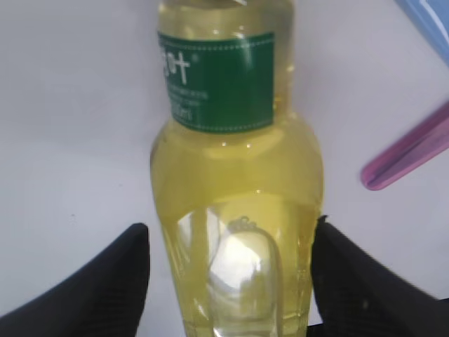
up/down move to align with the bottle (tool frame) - 3 cm up
